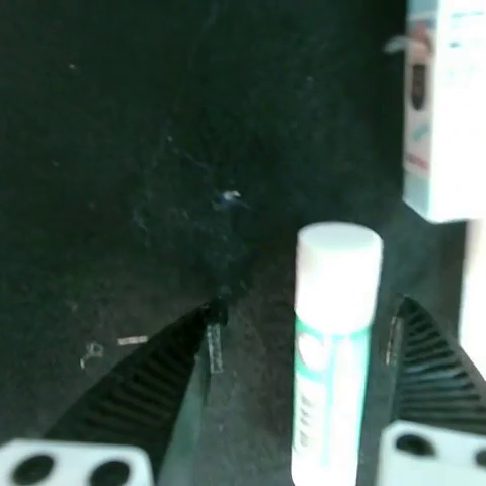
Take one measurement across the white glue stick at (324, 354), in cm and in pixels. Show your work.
Real size ~ 2.1 cm
Endpoints: (294, 352), (368, 357)
Apparent size = sqrt((368 - 294)**2 + (357 - 352)**2) = 74 px
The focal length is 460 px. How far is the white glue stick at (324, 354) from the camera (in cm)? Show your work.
Depth = focal length * real size / apparent size = 460 * 2.1 / 74 = 13.1 cm
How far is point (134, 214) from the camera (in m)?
0.14
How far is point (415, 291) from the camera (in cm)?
15.8
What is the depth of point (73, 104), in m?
0.12
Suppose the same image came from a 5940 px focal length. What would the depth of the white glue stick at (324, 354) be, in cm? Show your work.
Depth = focal length * real size / apparent size = 5940 * 2.1 / 74 = 168.6 cm
